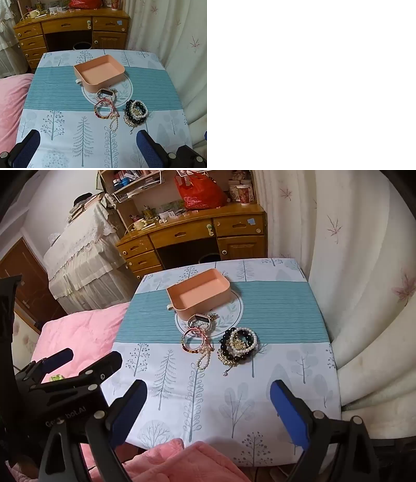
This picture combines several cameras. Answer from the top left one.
Prompt: Let me know the depth of the pink tray at column 99, row 71. No need to be exact. Tell me briefly.
Response: Looks like 50 cm.

Prompt: Let me know how far beyond pixel column 93, row 163 pixel column 77, row 75 sits along the viewing direction. No need to be exact. Tell me briefly.
Response: About 19 cm further away.

Prompt: Of the table at column 69, row 140 and pixel column 117, row 78, which has the smaller depth? Tell me briefly.
Response: The table at column 69, row 140 is in front.

Prompt: depth from camera for pixel column 129, row 88
No need to be exact. Tell me briefly.
Response: Approximately 45 cm.

Prompt: Are the camera and pixel column 96, row 88 separated by more than 79 cm? (yes/no)
Response: No

Prompt: I'd like the distance from the camera to pixel column 68, row 74. No need to be exact. Tell me briefly.
Response: Around 48 cm.

Prompt: Tell me how far into the scene pixel column 19, row 84 sits, measured from the camera. No need to be exact. Tell me briefly.
Response: I'd say 57 cm.

Prompt: From pixel column 117, row 78, how far is the pink tray at column 99, row 71? No need to be exact. Tell me briefly.
Response: My estimate is 10 cm.

